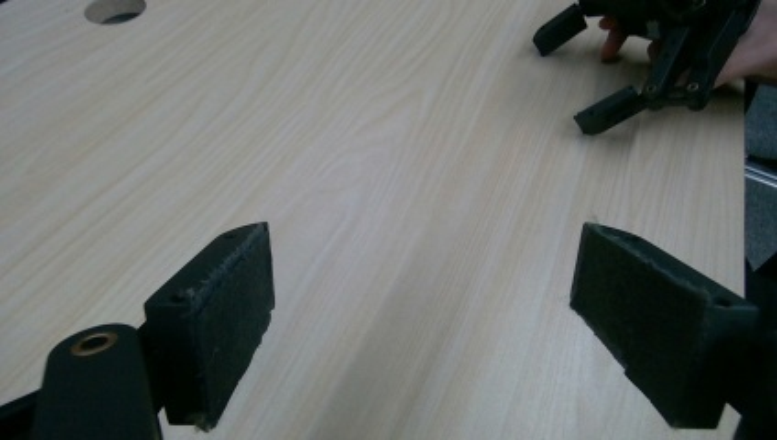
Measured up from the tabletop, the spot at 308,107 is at 0 cm.
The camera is 21 cm above the tabletop.
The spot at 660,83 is 5 cm above the tabletop.
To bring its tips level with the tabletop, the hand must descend 11 cm.
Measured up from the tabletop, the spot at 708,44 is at 7 cm.
